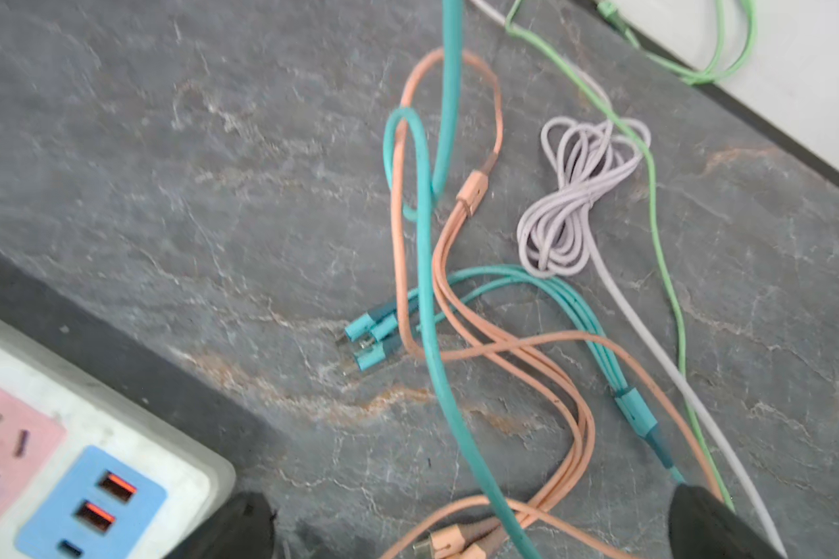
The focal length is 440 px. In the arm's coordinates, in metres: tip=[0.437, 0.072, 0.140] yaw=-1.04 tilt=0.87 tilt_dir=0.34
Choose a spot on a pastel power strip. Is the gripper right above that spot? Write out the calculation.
Pastel power strip: at (29, 492)
Where the gripper would land: (403, 475)
Error right in the image: about -0.132 m
Error up in the image: about -0.002 m
Image right, in the arm's axes = (cos(yaw), sin(yaw)) = (cos(-1.04), sin(-1.04)) = (0.506, -0.862)
Image up, in the arm's axes = (-sin(yaw), cos(yaw)) = (0.862, 0.506)
Move = error right * image right + error up * image up = -0.132 * (0.506, -0.862) + (-0.002) * (0.862, 0.506) = (-0.069, 0.113) m
New position = tip + move = (0.437, 0.072) + (-0.069, 0.113) = (0.368, 0.185) m
Length of the move = sqrt((-0.069)^2 + 0.113^2) = 0.132 m
Lined up (within 0.02 m)? 0.132 >= 0.02, so no
